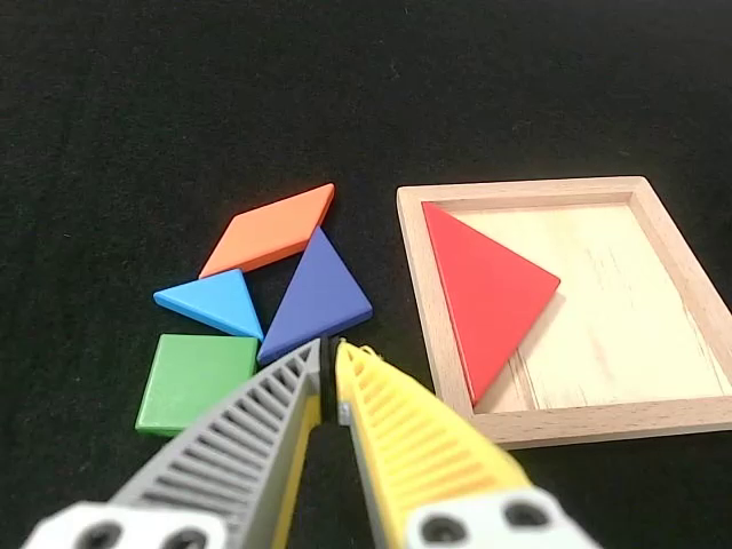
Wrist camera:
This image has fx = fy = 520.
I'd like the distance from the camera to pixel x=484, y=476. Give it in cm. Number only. 8.4
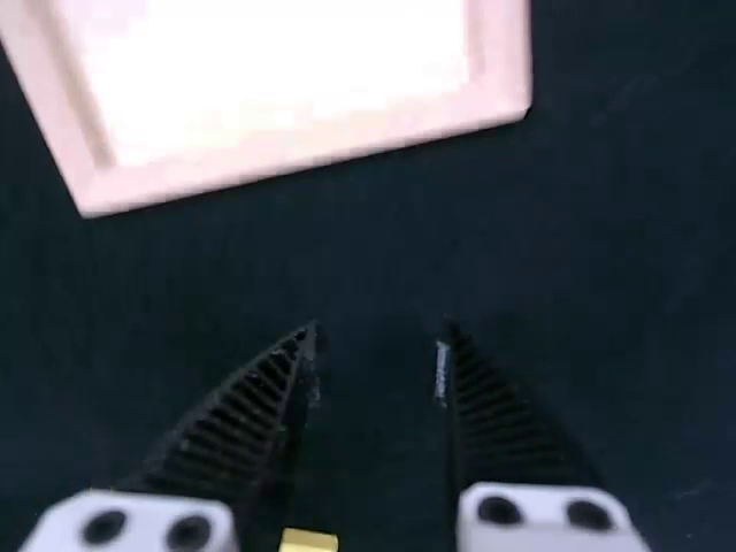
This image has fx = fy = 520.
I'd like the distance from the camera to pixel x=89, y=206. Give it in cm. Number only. 15.0
